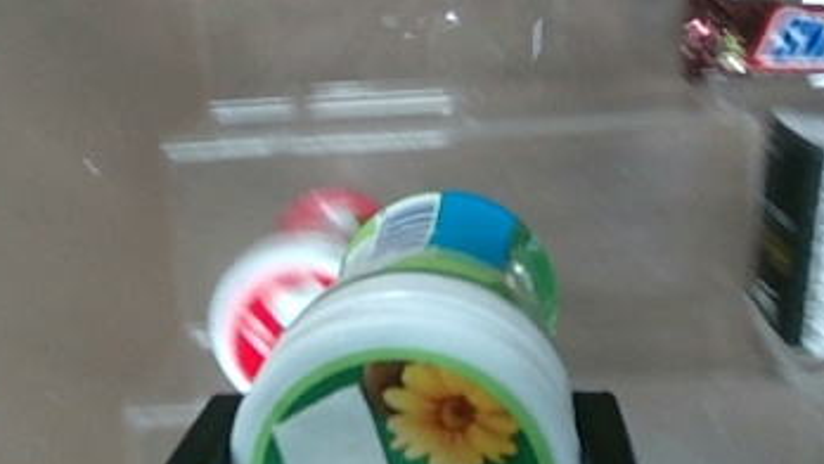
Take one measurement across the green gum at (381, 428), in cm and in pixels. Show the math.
True span ≈ 5.0 cm
Endpoints: (229, 451), (569, 400)
Span in the image = √((569 − 229)² + (451 − 400)²) = 344 px
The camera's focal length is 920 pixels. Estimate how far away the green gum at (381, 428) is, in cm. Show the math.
Depth = focal length × true span / span in the image = 920 × 5.0 / 344 = 13.4 cm
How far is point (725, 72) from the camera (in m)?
0.39
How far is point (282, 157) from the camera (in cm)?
44.2
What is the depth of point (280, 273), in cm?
27.3
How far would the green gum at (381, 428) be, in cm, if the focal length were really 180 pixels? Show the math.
Depth = focal length × true span / span in the image = 180 × 5.0 / 344 = 2.6 cm
